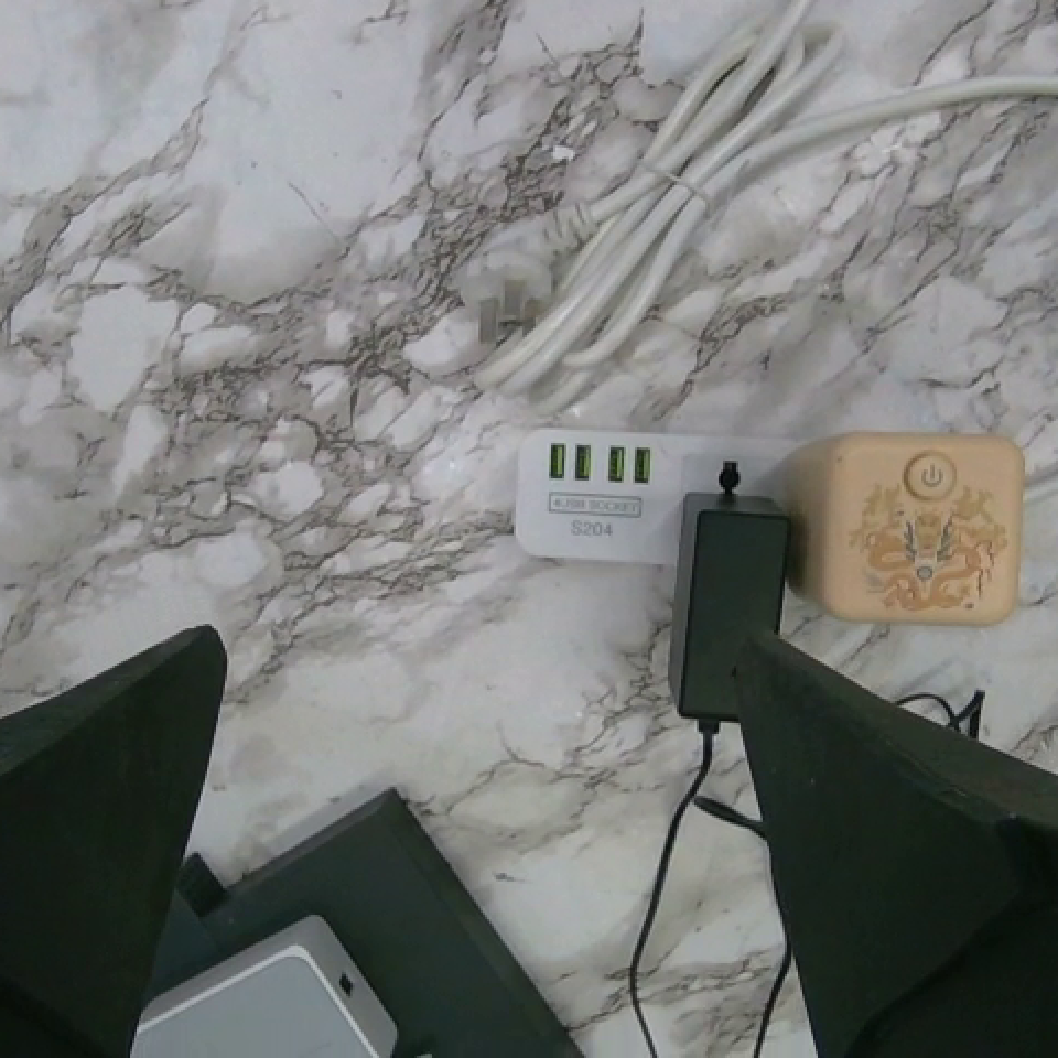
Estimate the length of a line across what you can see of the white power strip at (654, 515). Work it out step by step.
Physical size: about 4.7 cm
Endpoints: (652, 563), (658, 435)
Size in the image = sqrt((658 - 652)^2 + (563 - 435)^2) = 128 px
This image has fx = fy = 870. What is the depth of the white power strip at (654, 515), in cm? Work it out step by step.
Depth = focal length * physical size / size in the image = 870 * 4.7 / 128 = 31.9 cm
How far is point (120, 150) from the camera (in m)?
0.356
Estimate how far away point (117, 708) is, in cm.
10.9
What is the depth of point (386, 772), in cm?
38.2
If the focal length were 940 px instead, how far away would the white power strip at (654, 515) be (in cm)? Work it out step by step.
Depth = focal length * physical size / size in the image = 940 * 4.7 / 128 = 34.5 cm
